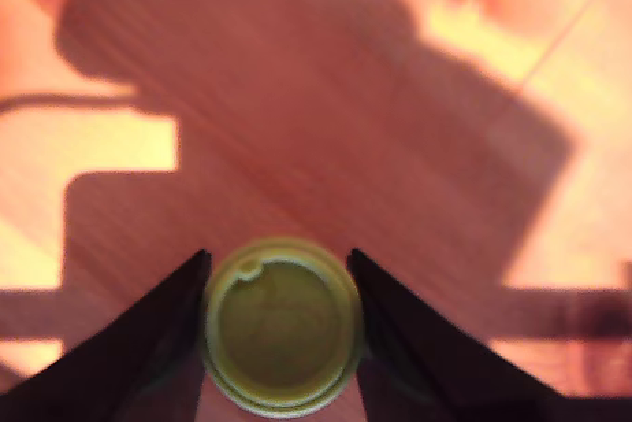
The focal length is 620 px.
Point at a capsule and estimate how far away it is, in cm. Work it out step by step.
Location: (277, 326)
Edge pixels: (282, 239), (282, 418)
Size in the image = 418 - 239 = 179 px
Physical size ≈ 3.1 cm
Distance from the camera = focal length · physical size / size in the image = 620 · 3.1 / 179 = 10.7 cm
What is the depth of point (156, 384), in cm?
9.0
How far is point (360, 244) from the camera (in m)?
0.157
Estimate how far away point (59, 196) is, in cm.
15.9
